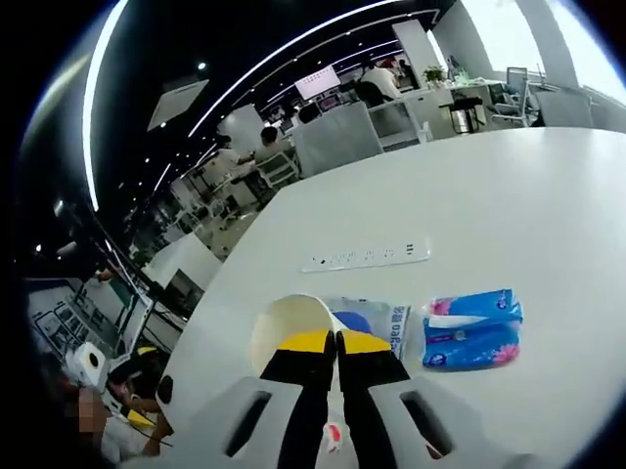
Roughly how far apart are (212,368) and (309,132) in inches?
43.65

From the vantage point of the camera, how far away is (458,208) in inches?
15.77

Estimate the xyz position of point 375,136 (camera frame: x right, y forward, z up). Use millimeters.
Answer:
(207, 913, 498)

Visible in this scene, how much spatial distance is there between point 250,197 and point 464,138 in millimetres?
4230

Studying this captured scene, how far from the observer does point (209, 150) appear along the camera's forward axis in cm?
478.7

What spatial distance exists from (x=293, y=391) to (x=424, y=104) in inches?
115.49

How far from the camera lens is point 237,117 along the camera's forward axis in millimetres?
4445

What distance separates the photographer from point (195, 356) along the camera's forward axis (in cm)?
41.8

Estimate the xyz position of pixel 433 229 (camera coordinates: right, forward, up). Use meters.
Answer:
(0.210, 0.395, 0.018)

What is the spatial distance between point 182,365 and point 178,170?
6151 mm

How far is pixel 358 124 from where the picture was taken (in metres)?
0.92

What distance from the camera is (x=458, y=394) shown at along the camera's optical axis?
166 millimetres

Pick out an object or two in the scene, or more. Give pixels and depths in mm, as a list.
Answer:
- power strip (367, 257): 428 mm
- paper cup (289, 327): 162 mm
- pouch (377, 322): 291 mm

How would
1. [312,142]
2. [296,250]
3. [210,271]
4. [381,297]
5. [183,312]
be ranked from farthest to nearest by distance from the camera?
[210,271], [312,142], [183,312], [296,250], [381,297]

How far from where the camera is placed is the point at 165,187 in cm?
425.5

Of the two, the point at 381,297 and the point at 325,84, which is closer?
the point at 381,297

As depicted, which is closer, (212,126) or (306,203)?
(306,203)

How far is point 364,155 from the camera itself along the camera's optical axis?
3.193 ft
